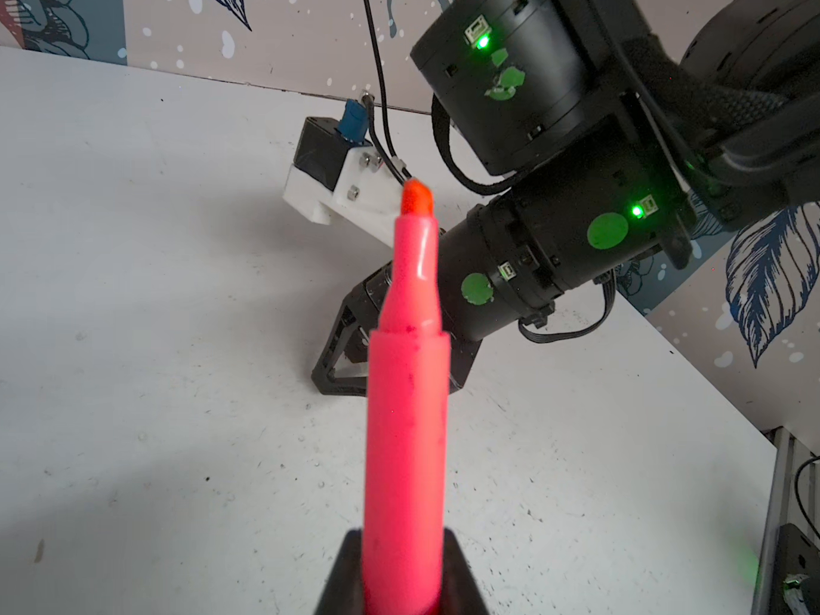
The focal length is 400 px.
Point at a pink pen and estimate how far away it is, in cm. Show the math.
Pixel: (409, 348)
Opposite edges: (367, 431), (445, 433)
Size in the image = √((445 - 367)² + (433 - 431)²) = 78 px
True size ≈ 1.4 cm
Depth = focal length · true size / size in the image = 400 · 1.4 / 78 = 7.2 cm
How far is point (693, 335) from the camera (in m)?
0.612
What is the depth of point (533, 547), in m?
0.273
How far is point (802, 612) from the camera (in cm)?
32.1
